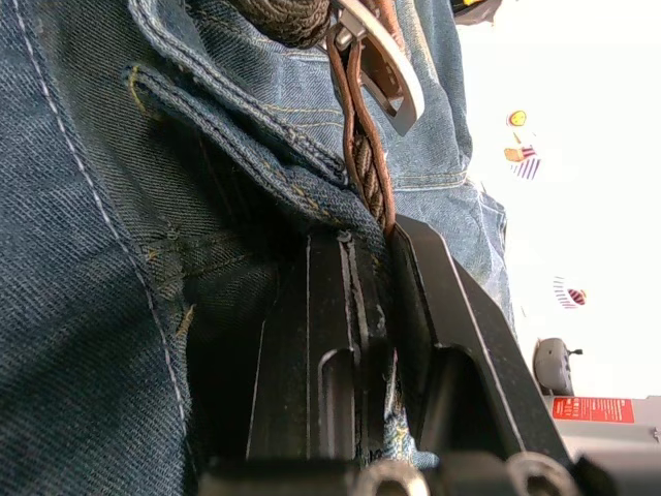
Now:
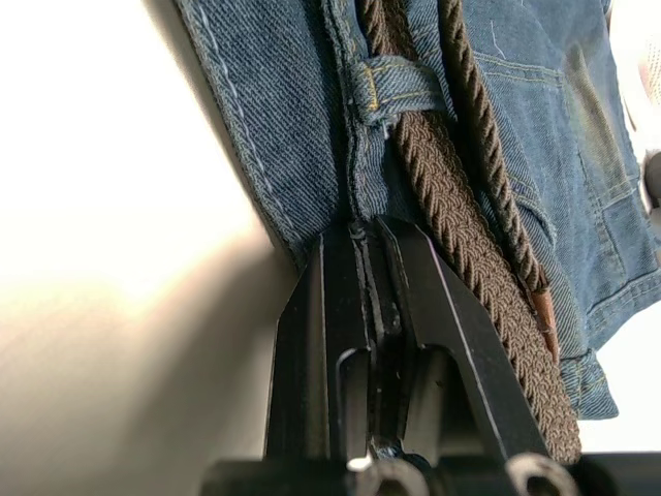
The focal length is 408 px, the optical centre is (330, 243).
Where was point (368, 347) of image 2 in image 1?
on the gripper
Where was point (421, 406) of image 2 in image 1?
on the gripper
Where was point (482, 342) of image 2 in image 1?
on the gripper
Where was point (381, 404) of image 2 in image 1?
on the gripper
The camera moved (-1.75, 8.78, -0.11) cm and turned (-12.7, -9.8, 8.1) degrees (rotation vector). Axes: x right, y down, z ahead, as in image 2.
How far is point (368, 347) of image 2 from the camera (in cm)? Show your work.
Same point in image 1: it moves with the camera, so can't triangulate
Depth ≈ 5.9 cm
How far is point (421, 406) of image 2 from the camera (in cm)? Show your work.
Same point in image 1: it moves with the camera, so can't triangulate
Depth ≈ 6.4 cm
